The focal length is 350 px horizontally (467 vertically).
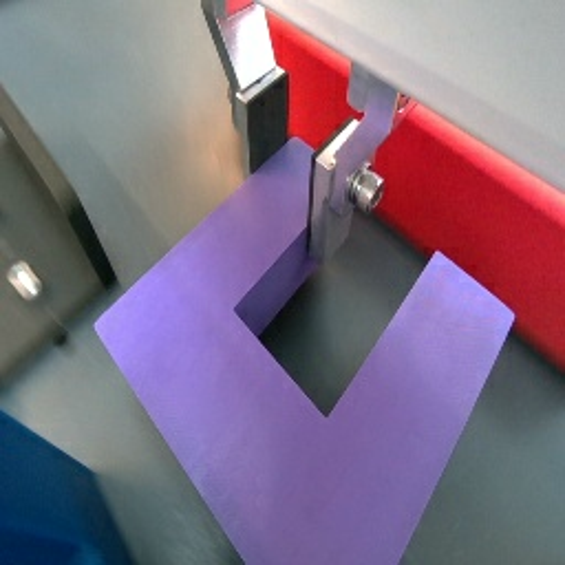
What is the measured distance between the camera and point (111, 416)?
14.3 cm

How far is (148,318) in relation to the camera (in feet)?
0.391

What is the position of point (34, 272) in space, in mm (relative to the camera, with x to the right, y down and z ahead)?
(-115, -3, 162)

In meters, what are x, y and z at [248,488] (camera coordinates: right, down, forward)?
(-0.008, 0.044, 0.096)

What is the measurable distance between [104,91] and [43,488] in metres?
0.214

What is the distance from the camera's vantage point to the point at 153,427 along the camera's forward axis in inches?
5.57

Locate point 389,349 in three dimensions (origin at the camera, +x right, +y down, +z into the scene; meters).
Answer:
(0.038, 0.017, 0.114)

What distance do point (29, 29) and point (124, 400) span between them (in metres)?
0.259

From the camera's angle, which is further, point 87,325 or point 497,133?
point 87,325

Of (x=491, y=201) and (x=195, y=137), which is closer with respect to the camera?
(x=491, y=201)

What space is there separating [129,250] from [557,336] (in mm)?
202

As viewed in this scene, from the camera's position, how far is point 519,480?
0.445 feet

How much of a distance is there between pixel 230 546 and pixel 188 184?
0.142 metres

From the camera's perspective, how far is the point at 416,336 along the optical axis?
116 millimetres

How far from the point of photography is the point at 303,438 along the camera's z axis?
10.1 cm

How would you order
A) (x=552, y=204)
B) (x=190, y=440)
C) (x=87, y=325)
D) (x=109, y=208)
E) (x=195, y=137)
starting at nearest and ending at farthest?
(x=190, y=440) → (x=552, y=204) → (x=87, y=325) → (x=109, y=208) → (x=195, y=137)

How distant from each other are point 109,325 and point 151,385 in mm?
25

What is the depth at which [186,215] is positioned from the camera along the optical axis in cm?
19.1

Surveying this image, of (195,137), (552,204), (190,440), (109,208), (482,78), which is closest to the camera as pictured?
(482,78)

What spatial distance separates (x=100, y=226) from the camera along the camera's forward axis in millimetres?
186

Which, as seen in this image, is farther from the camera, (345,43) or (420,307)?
(420,307)

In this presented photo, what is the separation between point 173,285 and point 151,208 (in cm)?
8.1

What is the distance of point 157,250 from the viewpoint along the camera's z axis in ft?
0.590
